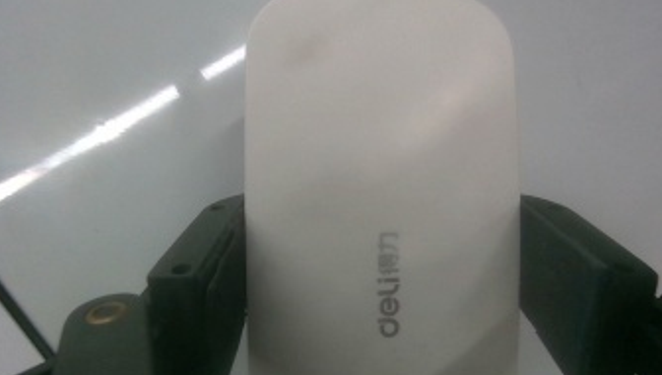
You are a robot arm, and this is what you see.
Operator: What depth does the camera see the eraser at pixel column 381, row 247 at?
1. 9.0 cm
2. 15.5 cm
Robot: 1
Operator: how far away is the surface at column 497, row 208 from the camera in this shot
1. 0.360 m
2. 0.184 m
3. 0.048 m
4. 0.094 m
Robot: 4
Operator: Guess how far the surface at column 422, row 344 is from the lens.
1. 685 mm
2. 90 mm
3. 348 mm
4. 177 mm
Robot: 2
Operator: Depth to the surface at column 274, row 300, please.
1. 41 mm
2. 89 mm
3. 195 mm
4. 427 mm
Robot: 2
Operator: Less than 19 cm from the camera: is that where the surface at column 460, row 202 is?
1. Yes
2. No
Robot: 1
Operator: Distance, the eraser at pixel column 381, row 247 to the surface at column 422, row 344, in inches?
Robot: 0.9 in.
